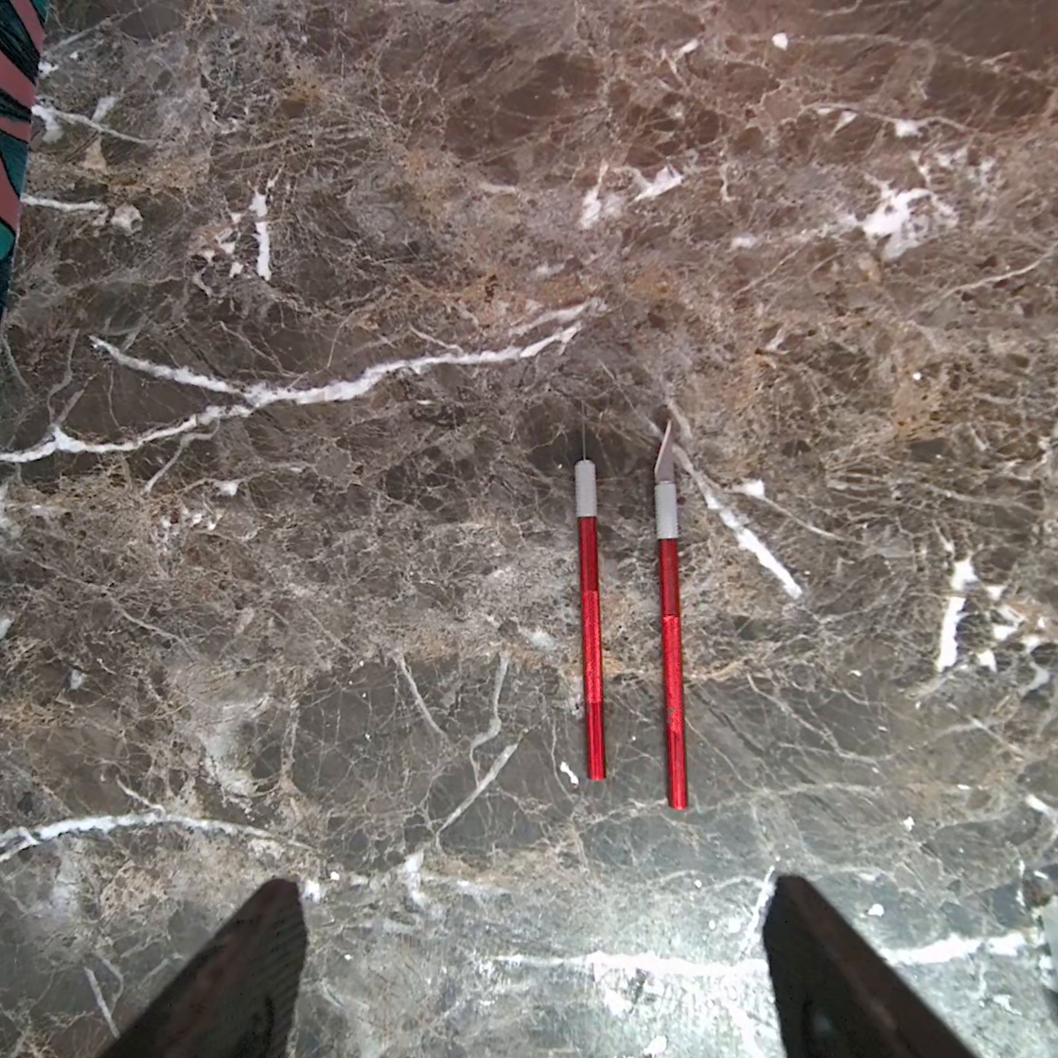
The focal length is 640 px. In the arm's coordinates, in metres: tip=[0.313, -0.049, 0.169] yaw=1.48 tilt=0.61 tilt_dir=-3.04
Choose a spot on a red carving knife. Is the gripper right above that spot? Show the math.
Red carving knife: at (662, 467)
Where the gripper would land: (583, 745)
Gap right in the picture ≈ 0.032 m
Gap up in the picture ≈ 0.100 m
Picture right, in the arm's axes = (cos(yaw), sin(yaw)) = (cos(1.48), sin(1.48)) = (0.091, 0.996)
Picture up, in the arm's axes = (-sin(yaw), cos(yaw)) = (-0.996, 0.091)
Move = gap right × picture right + gap up × picture up = 0.032 × (0.091, 0.996) + 0.100 × (-0.996, 0.091) = (-0.097, 0.041) m
Target = tip + move = (0.313, -0.049) + (-0.097, 0.041) = (0.216, -0.008) m
Distance to move = √((-0.097)² + 0.041²) = 0.105 m
Lined up (within 0.02 m)? 0.105 ≥ 0.02, so no
